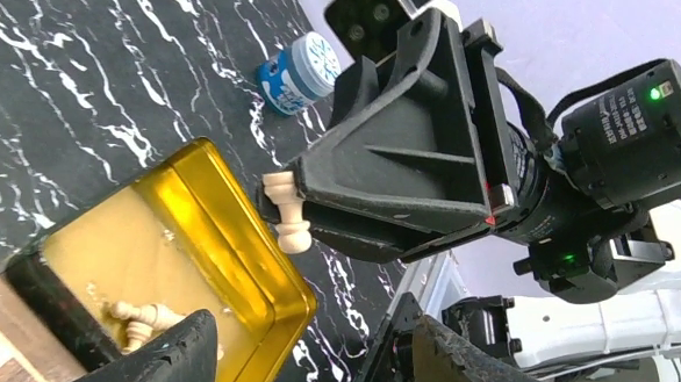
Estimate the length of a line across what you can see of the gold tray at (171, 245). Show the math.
Real size ≈ 17.5 cm
Edge pixels: (119, 192), (275, 374)
Size in the image = √((275 − 119)² + (374 − 192)²) = 240 px
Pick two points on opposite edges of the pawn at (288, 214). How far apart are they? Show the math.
Real size ≈ 2.7 cm
Edge pixels: (277, 173), (299, 252)
Size in the image = √((299 − 277)² + (252 − 173)²) = 82 px
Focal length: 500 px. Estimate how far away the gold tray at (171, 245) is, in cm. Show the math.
Distance from the camera = focal length × real size ÷ size in the image = 500 × 17.5 ÷ 240 = 36.5 cm
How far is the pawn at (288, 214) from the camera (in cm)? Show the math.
Distance from the camera = focal length × real size ÷ size in the image = 500 × 2.7 ÷ 82 = 16.5 cm
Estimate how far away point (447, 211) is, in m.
0.182
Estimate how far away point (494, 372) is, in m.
0.095
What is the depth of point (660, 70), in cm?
22.5
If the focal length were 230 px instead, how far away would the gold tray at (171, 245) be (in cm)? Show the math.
Distance from the camera = focal length × real size ÷ size in the image = 230 × 17.5 ÷ 240 = 16.8 cm
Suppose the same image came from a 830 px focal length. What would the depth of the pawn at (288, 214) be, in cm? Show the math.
Distance from the camera = focal length × real size ÷ size in the image = 830 × 2.7 ÷ 82 = 27.3 cm
